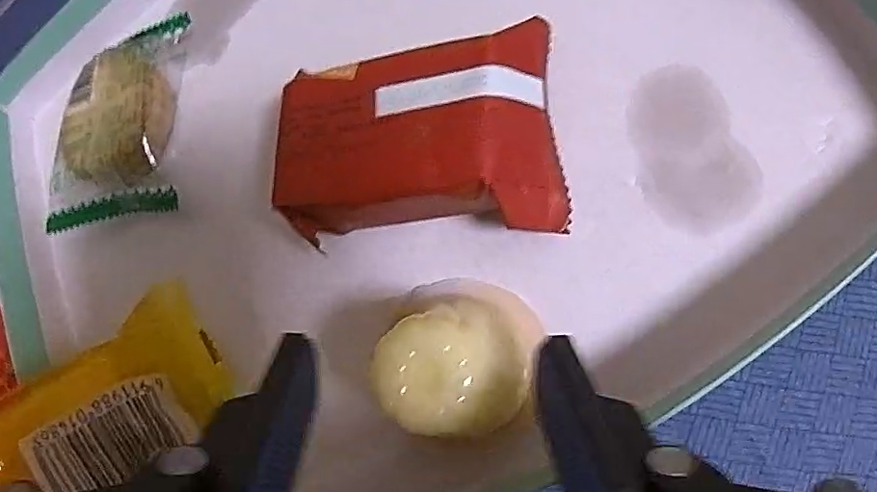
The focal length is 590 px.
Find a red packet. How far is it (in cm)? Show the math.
Location: (420, 139)
Edges: (274, 158), (551, 125)
Size in pixels = √((551 - 274)² + (158 - 125)²) = 279 px
Real size ≈ 7.2 cm
Distance from the camera = focal length · real size / size in pixels = 590 · 7.2 / 279 = 15.2 cm
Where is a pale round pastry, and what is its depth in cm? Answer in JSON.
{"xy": [448, 372], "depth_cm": 12.3}
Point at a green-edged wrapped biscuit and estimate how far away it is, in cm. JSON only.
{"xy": [115, 130], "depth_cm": 18.1}
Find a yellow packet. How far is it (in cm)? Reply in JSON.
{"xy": [93, 419], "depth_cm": 12.2}
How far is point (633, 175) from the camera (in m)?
0.149
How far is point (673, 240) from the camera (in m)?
0.142
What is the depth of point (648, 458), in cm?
7.5
